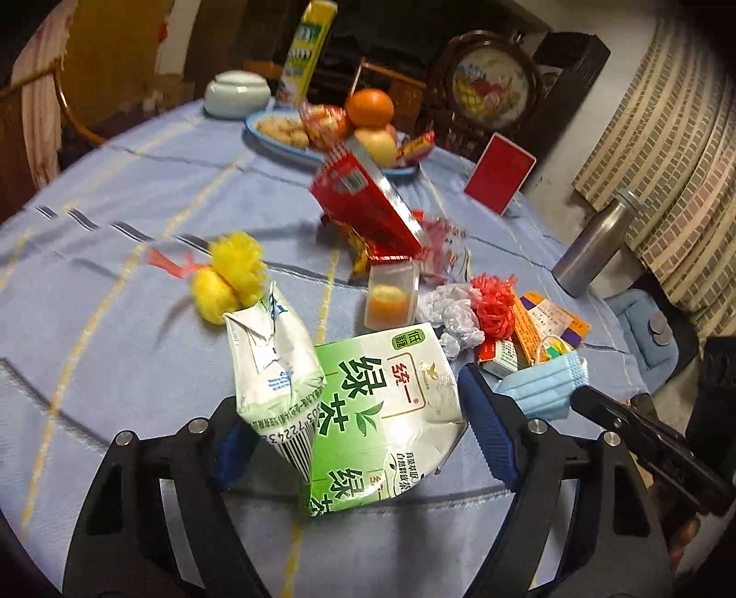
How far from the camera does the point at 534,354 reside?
0.197 meters

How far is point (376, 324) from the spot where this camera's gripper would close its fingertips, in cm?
6.5

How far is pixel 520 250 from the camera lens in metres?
0.427

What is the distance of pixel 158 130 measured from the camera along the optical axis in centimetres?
31.1

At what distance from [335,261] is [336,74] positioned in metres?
3.730

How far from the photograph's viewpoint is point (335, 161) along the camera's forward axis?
0.191 meters

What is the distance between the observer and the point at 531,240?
489mm

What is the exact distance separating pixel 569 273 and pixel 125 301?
0.560m

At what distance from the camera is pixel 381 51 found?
3285mm

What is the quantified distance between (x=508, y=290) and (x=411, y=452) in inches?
6.74

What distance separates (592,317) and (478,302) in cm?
33.9

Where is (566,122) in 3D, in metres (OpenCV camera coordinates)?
(1.214, -1.064, 1.183)

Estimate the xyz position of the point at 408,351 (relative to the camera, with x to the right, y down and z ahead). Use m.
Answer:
(0.018, 0.026, 0.127)

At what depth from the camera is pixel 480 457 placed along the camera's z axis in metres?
0.159

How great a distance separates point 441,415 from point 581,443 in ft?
0.194

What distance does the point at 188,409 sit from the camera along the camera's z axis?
0.120 m

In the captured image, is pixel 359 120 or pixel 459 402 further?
pixel 359 120

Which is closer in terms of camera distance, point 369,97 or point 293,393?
point 293,393

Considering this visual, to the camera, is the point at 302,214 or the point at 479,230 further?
the point at 479,230

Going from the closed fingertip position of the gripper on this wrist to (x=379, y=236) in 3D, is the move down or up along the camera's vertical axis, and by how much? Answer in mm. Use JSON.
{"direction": "up", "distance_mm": 82}

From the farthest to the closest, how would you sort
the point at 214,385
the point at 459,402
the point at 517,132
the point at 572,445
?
the point at 517,132 → the point at 214,385 → the point at 459,402 → the point at 572,445

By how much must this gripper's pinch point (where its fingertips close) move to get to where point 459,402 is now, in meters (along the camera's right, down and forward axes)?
(0.038, 0.011, -0.021)

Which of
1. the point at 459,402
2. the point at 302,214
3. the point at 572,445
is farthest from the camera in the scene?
the point at 302,214

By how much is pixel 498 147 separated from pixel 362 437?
53.0 centimetres

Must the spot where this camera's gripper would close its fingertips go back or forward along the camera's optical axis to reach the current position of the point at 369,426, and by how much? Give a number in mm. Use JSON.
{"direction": "back", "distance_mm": 25}

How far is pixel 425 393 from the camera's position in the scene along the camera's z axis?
114 mm

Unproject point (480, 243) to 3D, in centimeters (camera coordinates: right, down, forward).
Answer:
(15.8, -7.4, 38.0)
